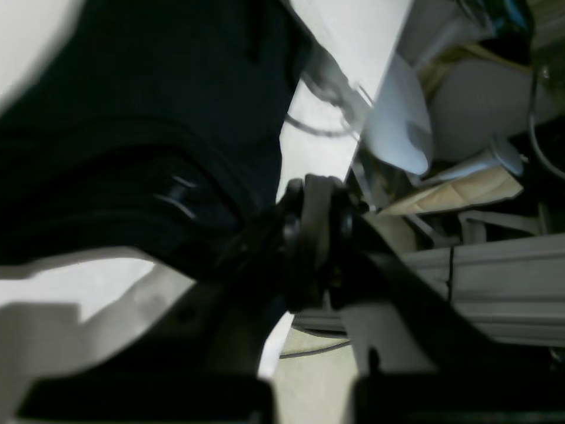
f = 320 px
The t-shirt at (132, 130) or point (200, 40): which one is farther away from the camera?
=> Point (200, 40)
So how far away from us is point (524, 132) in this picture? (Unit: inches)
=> About 36 in
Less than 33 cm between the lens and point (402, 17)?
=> No
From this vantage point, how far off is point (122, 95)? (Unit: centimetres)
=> About 22 cm
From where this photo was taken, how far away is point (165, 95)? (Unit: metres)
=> About 0.23 m
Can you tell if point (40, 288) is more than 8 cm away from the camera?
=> Yes
